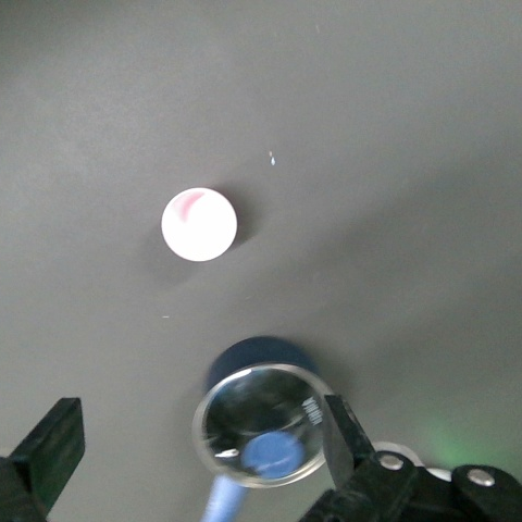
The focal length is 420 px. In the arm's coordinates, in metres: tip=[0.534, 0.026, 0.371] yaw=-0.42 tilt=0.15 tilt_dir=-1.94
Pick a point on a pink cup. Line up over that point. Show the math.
Pink cup: at (199, 224)
Where the gripper would land: (219, 244)
Offset right in the picture ≈ -0.019 m
Offset up in the picture ≈ 0.035 m
Picture right, in the arm's axes = (cos(yaw), sin(yaw)) = (cos(-0.42), sin(-0.42)) = (0.913, -0.408)
Picture up, in the arm's axes = (-sin(yaw), cos(yaw)) = (0.408, 0.913)
Move = offset right * picture right + offset up * picture up = -0.019 * (0.913, -0.408) + 0.035 * (0.408, 0.913) = (-0.003, 0.040) m
New position = tip + move = (0.534, 0.026) + (-0.003, 0.040) = (0.531, 0.066) m
Distance to move = sqrt((-0.003)^2 + 0.040^2) = 0.040 m
Lined up to begin with (within 0.02 m)? 0.040 >= 0.02, so no
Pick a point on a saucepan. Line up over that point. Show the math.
Saucepan: at (262, 419)
Where the gripper would land: (219, 244)
Offset right in the picture ≈ 0.049 m
Offset up in the picture ≈ -0.213 m
Picture right, in the arm's axes = (cos(yaw), sin(yaw)) = (cos(-0.42), sin(-0.42)) = (0.913, -0.408)
Picture up, in the arm's axes = (-sin(yaw), cos(yaw)) = (0.408, 0.913)
Move = offset right * picture right + offset up * picture up = 0.049 * (0.913, -0.408) + (-0.213) * (0.408, 0.913) = (-0.042, -0.214) m
New position = tip + move = (0.534, 0.026) + (-0.042, -0.214) = (0.492, -0.188) m
Distance to move = sqrt((-0.042)^2 + (-0.214)^2) = 0.218 m
Lined up to begin with (within 0.02 m)? 0.218 >= 0.02, so no
